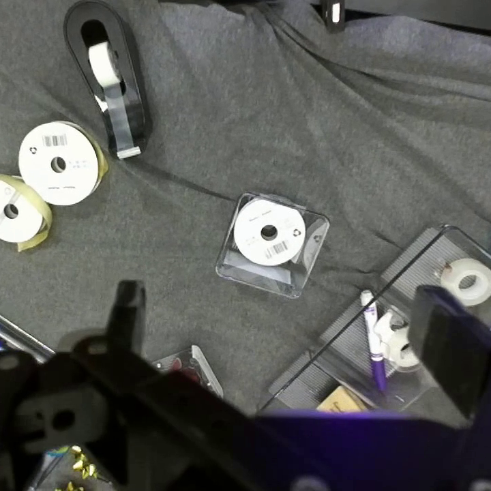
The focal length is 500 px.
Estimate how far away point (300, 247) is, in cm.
60.0
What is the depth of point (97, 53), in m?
0.514
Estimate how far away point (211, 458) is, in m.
0.077
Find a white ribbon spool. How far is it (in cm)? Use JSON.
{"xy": [258, 241], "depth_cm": 59.3}
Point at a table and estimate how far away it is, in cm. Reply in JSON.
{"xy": [176, 226], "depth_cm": 63.8}
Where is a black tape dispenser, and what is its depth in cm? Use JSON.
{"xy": [136, 101], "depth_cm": 54.2}
